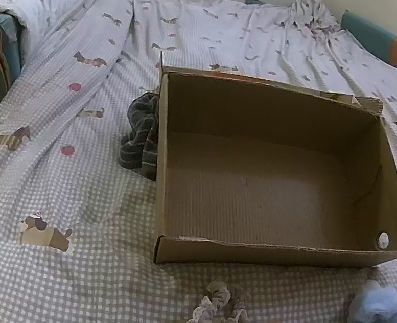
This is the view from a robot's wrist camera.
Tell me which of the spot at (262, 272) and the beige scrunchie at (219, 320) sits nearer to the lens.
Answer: the beige scrunchie at (219, 320)
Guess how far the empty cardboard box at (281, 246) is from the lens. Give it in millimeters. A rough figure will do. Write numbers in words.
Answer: two hundred fifty-five millimetres
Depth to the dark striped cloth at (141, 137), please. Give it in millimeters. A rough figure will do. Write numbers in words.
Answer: four hundred twenty-two millimetres
